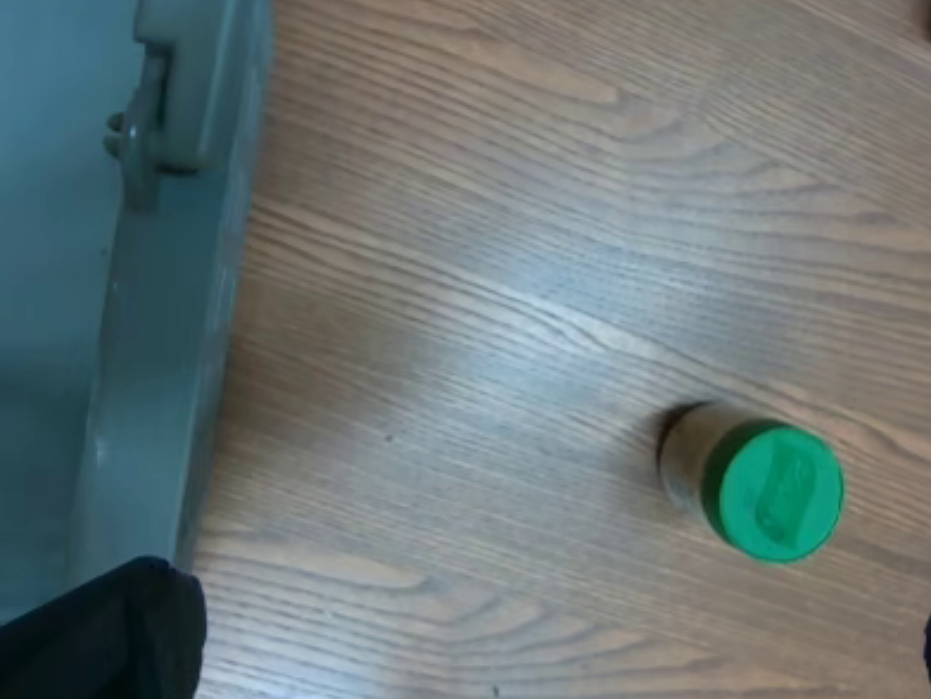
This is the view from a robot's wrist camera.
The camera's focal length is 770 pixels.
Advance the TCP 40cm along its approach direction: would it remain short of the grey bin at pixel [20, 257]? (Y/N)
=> N
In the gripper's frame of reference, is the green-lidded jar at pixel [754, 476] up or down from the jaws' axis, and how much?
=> 14.7cm down
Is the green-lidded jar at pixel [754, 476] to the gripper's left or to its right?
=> right
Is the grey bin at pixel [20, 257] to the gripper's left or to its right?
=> left
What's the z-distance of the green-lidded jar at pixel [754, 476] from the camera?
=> 36.1cm
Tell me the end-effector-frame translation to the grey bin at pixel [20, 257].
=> 25.3cm left, 5.4cm down, 26.6cm forward
